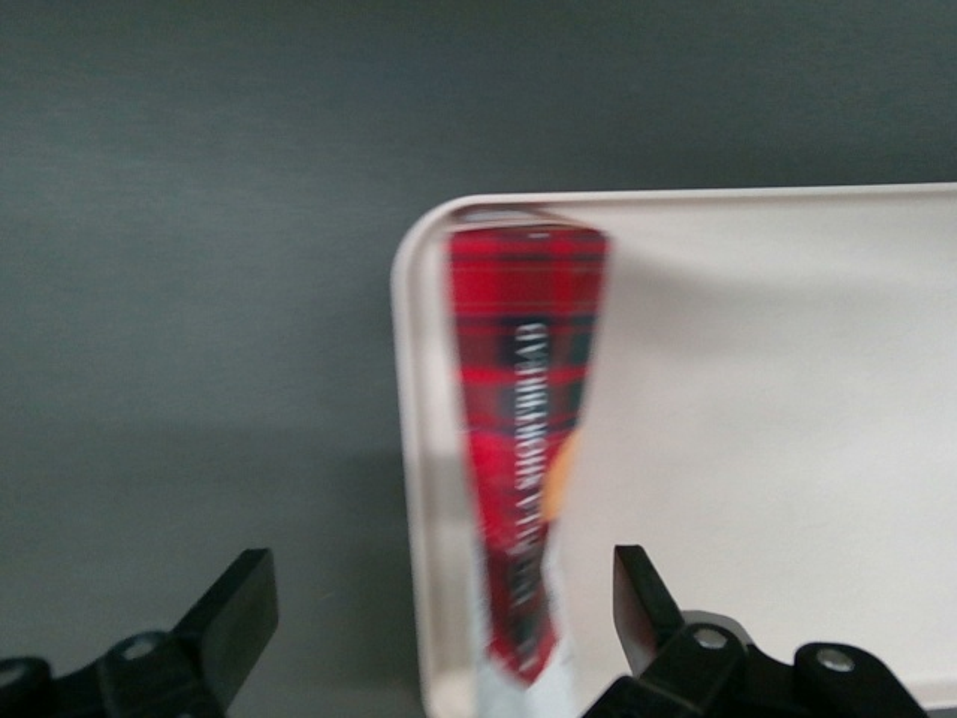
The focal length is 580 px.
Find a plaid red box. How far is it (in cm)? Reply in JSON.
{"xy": [528, 436], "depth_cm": 13.7}
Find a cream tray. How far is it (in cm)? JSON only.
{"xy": [778, 391], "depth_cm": 26.1}
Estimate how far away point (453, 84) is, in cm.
21.9
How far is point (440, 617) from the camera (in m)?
0.278
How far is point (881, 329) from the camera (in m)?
0.256
